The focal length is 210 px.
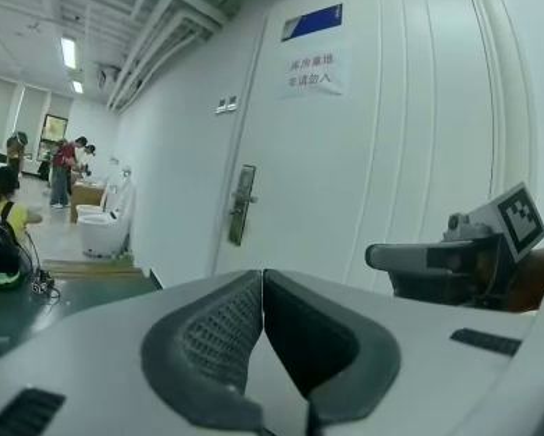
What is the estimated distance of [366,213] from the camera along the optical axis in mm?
597

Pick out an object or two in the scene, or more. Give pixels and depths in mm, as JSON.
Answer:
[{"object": "white door", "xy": [418, 120], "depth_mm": 485}]

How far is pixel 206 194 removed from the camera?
1.217 metres

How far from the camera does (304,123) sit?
2.337 feet

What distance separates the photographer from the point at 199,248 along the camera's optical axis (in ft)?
4.119

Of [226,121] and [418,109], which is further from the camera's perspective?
[226,121]

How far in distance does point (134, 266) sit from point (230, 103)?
2.175 meters

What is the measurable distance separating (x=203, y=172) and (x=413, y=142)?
1121 millimetres

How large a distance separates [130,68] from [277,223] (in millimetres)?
3316

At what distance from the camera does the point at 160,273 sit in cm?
170.7

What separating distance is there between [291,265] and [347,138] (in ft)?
1.540

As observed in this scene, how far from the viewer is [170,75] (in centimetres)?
195.3

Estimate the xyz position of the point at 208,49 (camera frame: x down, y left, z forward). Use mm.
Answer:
(-1400, 547, 1369)

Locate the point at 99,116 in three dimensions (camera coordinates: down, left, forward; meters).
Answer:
(-2.287, 4.275, 3.856)

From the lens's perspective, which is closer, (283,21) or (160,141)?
(283,21)

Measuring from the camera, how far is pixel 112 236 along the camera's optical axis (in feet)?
7.805

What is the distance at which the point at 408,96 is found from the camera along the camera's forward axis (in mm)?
491

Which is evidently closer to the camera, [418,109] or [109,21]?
[418,109]
